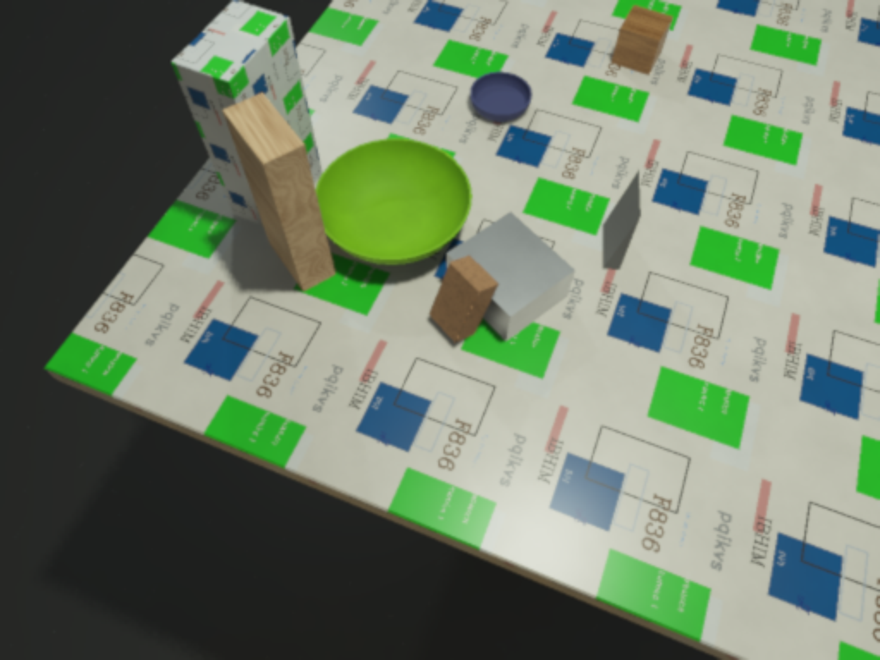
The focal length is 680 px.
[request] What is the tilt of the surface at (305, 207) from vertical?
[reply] 0°
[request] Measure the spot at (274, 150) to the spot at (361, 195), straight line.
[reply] 22 centimeters
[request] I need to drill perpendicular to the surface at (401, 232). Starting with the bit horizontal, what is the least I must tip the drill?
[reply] 90°
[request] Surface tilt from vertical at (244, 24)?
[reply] 90°
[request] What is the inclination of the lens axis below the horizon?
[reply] 60°
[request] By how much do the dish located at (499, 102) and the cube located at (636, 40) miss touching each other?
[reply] 13 centimeters
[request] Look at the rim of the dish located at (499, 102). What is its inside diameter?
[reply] 7 centimeters
